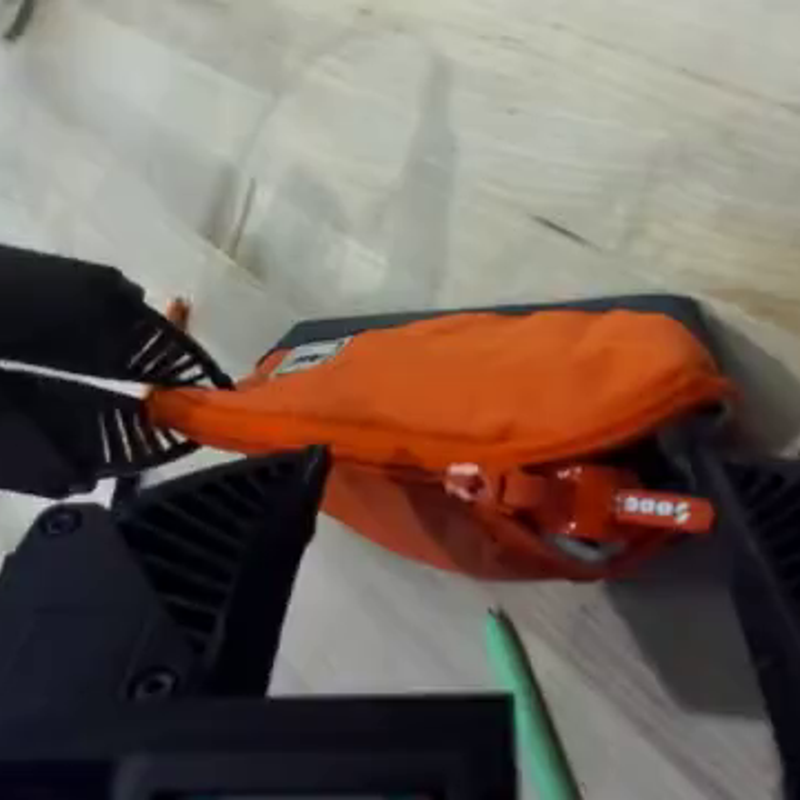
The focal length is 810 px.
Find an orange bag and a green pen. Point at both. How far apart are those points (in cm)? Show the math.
Orange bag: pixel (474, 407), depth: about 22.1 cm
Green pen: pixel (543, 754), depth: about 28.0 cm
Offset across the image: about 12.3 cm
Depth offset = 28.0 - 22.1 = 5.9 cm
Distance = sqrt(offset across the image^2 + depth offset^2) = sqrt(12.3^2 + 5.9^2) = 13.6 cm
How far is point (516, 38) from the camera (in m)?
0.33
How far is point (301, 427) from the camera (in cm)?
24.4
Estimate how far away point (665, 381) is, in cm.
21.0
